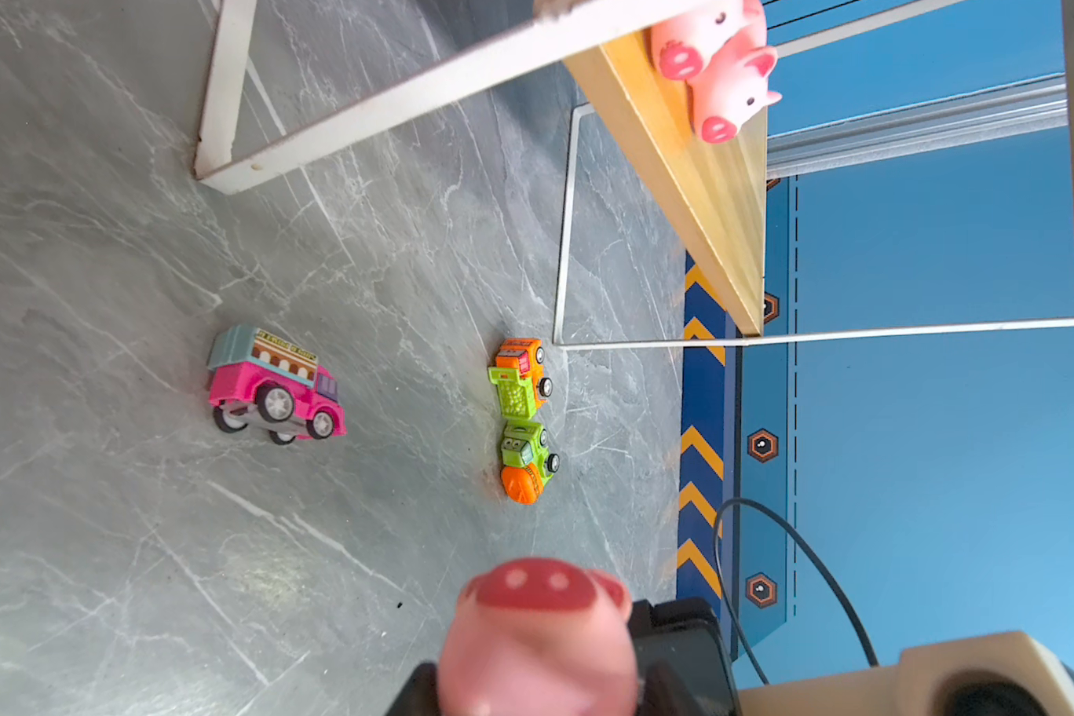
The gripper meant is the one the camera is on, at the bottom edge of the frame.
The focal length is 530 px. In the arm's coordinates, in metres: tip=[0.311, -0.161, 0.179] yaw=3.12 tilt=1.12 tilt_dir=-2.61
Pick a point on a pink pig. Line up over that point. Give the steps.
Pink pig: pixel (539, 687)
Going straight down, the gripper lands at: (102, 564)
Offset right in the image: about -0.012 m (measured parallel to the ground, though from here the point appears right of the landing spot)
Offset up in the image: about 0.009 m (measured parallel to the ground, though from here the point appears below the landing spot)
Image right, in the arm's axes = (cos(yaw), sin(yaw)) = (cos(3.12), sin(3.12)) = (-1.000, 0.022)
Image up, in the arm's axes = (-sin(yaw), cos(yaw)) = (-0.022, -1.000)
Move = offset right * image right + offset up * image up = -0.012 * (-1.000, 0.022) + 0.009 * (-0.022, -1.000) = (0.012, -0.009) m
Target = tip + move = (0.311, -0.161) + (0.012, -0.009) = (0.323, -0.170) m
Length of the move = sqrt(0.012^2 + (-0.009)^2) = 0.015 m
Lined up before moving (within 0.02 m)? 0.015 < 0.02, so yes
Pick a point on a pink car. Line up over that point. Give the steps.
Pink car: pixel (276, 385)
Going straight down, the gripper lands at: (102, 564)
Offset right in the image: about 0.042 m
Offset up in the image: about 0.057 m
Image right, in the arm's axes = (cos(yaw), sin(yaw)) = (cos(3.12), sin(3.12)) = (-1.000, 0.022)
Image up, in the arm's axes = (-sin(yaw), cos(yaw)) = (-0.022, -1.000)
Move = offset right * image right + offset up * image up = 0.042 * (-1.000, 0.022) + 0.057 * (-0.022, -1.000) = (-0.043, -0.056) m
Target = tip + move = (0.311, -0.161) + (-0.043, -0.056) = (0.268, -0.217) m
Length of the move = sqrt((-0.043)^2 + (-0.056)^2) = 0.071 m
Lined up before moving (within 0.02 m)? 0.071 >= 0.02, so no
